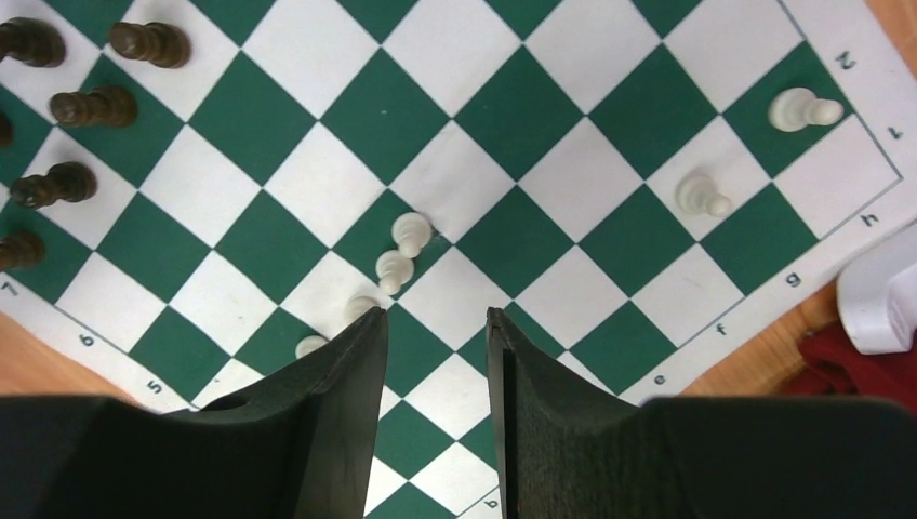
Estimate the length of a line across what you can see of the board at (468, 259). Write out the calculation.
True span ~ 34.9 cm
Edges: (48, 259), (848, 259)
Span in the image = 848 - 48 = 800 px
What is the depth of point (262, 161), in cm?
18.6
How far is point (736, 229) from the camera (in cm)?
19.5
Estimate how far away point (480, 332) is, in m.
0.21
